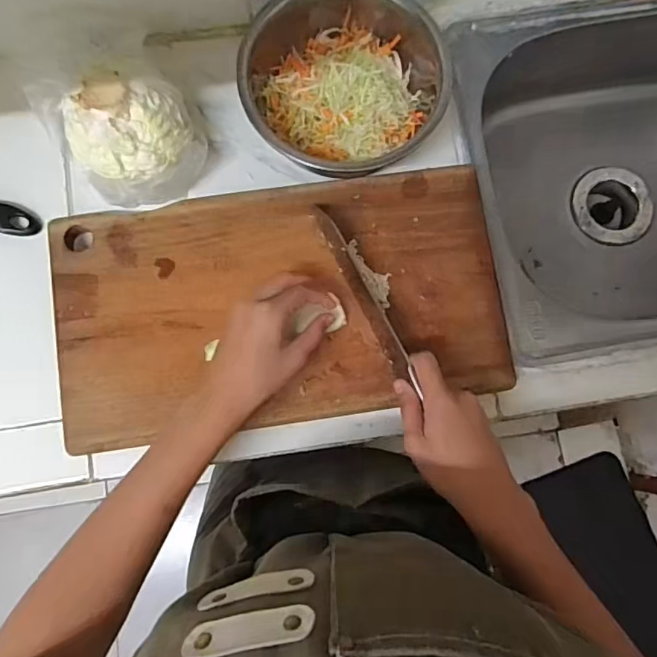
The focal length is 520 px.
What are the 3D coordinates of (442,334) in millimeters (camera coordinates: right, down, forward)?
(107, 6, 489)

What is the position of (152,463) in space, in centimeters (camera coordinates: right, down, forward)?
(-13.7, 10.5, 40.1)

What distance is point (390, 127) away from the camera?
1.705 feet

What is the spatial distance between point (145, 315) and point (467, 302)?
0.305 metres

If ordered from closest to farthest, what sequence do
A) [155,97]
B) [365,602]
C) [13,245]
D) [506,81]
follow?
[365,602] < [155,97] < [13,245] < [506,81]

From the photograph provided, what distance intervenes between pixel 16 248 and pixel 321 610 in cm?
53.3

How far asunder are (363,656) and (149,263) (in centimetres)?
38.5

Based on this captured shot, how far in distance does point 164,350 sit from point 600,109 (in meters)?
0.816

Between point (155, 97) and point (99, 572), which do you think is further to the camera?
point (155, 97)

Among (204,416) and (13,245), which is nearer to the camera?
(204,416)

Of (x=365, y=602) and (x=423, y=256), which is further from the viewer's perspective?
(x=423, y=256)

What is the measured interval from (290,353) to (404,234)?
6.70 inches

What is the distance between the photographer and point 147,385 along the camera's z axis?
0.475m

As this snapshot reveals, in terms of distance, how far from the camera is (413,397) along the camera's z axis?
43.2 centimetres

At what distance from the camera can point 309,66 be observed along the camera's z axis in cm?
53.4

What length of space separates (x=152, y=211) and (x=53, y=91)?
14.9 cm

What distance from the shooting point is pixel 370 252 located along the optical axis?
1.645ft

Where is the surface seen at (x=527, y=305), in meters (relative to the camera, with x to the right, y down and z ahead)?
(0.202, -0.024, 0.526)

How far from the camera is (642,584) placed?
1.374 metres

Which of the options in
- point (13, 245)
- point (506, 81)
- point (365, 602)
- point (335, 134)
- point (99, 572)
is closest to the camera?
point (365, 602)

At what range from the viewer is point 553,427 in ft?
4.532

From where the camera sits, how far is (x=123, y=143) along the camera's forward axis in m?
0.465

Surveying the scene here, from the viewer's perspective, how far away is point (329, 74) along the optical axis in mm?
502
